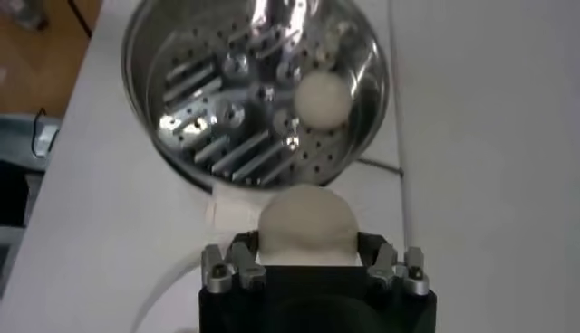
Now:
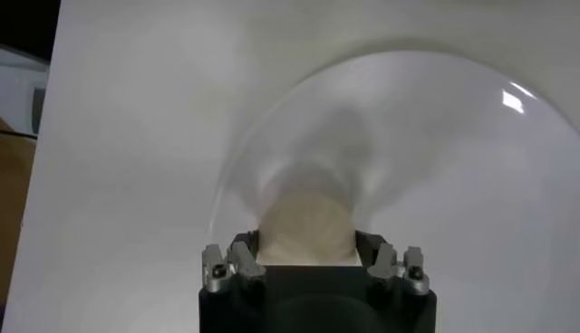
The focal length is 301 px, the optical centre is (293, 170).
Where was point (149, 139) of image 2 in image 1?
[80, 318]
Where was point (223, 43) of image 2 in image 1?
[134, 250]
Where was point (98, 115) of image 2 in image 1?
[42, 306]
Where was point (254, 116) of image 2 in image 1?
[153, 294]
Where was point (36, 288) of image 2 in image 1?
out of view
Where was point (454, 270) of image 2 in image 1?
out of view
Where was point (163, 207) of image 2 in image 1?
out of view
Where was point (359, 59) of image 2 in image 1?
hidden
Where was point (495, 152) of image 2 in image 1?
hidden
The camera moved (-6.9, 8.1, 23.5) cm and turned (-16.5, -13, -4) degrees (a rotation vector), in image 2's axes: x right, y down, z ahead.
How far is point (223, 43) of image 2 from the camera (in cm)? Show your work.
In image 1: (134, 250)
Lens distortion: small
Without the rotation = (134, 250) rotated by (16.5, 13, 4) degrees = (215, 151)
Parallax in y = 151 - 43 = 108 px
Pixels from centre = 151 - 170 = -19 px
Depth = (focal length * move down - pixels from centre * move ahead) / parallax = (301 * 8.1 - (-19) * 23.5) / 108 = (2438.1 - (-446.5)) / 108 = 2884.6 / 108 = 26.7 cm
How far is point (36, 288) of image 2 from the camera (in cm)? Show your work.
In image 1: out of view, so can't triangulate
Depth ~ 26.2 cm
